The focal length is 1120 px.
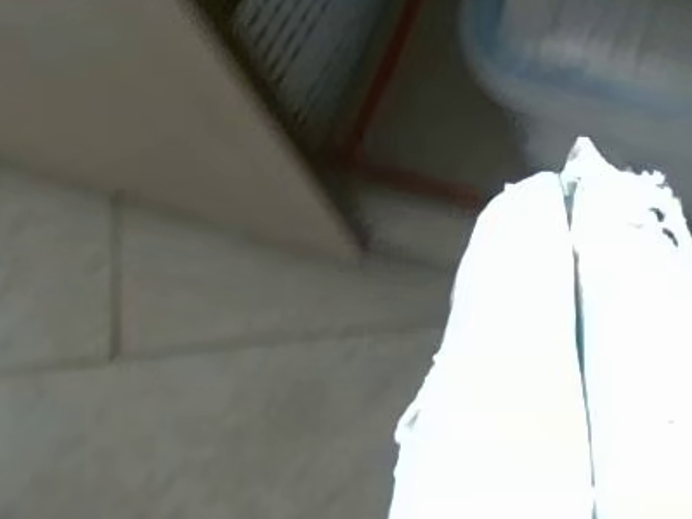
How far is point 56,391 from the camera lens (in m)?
0.818

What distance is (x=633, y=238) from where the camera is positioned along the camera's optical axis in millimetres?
110

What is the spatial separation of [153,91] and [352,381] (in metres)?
0.308

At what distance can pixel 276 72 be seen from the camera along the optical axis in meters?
0.613

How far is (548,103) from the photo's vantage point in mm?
503

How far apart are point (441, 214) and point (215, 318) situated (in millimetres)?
206

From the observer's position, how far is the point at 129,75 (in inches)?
20.24

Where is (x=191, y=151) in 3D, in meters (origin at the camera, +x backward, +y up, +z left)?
(-0.609, 0.057, 0.080)

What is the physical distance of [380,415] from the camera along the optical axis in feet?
2.501

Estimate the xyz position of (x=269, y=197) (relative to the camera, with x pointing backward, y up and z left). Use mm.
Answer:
(-644, 35, 41)

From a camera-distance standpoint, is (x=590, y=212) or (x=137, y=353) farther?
(x=137, y=353)

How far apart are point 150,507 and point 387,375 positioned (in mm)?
183

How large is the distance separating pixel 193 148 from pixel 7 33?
11.4 centimetres

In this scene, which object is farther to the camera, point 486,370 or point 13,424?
point 13,424

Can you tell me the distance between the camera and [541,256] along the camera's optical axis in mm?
110

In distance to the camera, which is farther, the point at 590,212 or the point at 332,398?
the point at 332,398

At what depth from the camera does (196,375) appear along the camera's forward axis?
2.619ft

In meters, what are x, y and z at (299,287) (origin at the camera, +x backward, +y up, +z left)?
(-0.800, -0.020, 0.031)

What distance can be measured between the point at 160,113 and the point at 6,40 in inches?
2.99

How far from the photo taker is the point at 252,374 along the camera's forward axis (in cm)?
78.9

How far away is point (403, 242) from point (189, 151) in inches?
6.40
